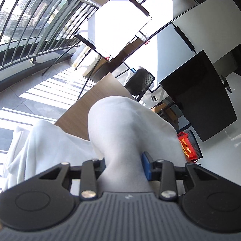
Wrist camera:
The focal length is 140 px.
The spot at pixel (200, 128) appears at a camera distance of 184.9 centimetres.
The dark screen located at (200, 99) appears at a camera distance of 159.7 centimetres.
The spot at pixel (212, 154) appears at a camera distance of 209.4 centimetres.
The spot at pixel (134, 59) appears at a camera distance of 150.0 centimetres.
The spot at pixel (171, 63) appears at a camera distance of 163.4 centimetres.
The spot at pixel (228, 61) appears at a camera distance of 289.8 centimetres.
